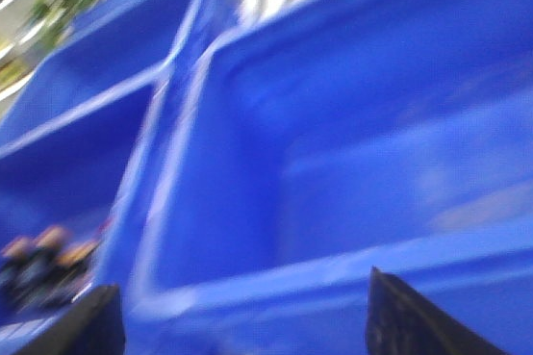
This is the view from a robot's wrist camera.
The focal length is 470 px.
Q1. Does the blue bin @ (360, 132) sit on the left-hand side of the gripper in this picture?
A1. No.

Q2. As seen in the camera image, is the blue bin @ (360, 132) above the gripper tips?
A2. Yes.

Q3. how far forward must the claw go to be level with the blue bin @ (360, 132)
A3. Looking down the gripper's axis, the fingertips are behind the blue bin @ (360, 132) by 42.2 cm.

